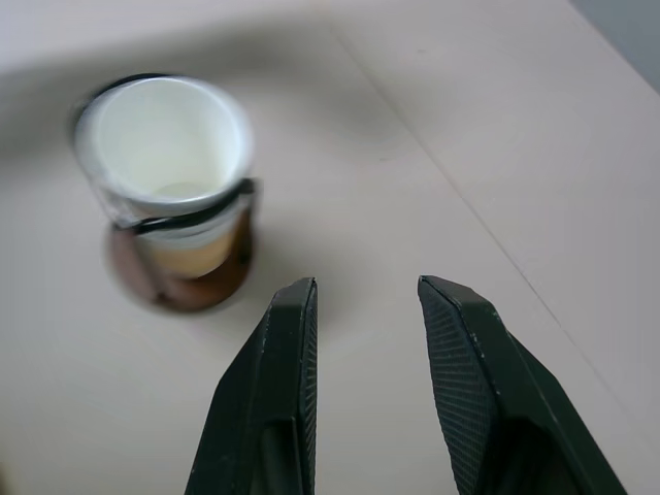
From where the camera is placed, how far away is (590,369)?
0.380m

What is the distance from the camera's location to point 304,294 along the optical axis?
0.084 m

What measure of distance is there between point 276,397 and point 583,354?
417mm

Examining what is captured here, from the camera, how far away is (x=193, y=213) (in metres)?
0.207

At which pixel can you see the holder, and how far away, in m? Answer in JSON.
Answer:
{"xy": [179, 284], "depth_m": 0.313}

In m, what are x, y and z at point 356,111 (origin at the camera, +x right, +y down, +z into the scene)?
(0.032, -0.146, 0.434)

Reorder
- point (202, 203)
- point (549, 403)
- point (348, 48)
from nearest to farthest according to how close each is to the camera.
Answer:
point (549, 403) → point (202, 203) → point (348, 48)

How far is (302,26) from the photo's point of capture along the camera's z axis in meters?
0.467

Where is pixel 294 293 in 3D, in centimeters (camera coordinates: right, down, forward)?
(-0.6, 0.9, 8.5)

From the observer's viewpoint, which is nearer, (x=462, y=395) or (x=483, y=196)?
(x=462, y=395)

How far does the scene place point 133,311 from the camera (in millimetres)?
304

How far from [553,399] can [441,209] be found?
364 mm

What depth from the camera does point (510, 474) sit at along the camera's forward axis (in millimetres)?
63

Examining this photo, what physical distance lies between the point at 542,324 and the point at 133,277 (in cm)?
36.5

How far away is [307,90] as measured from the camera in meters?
0.429

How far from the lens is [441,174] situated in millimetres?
428

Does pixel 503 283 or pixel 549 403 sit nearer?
pixel 549 403
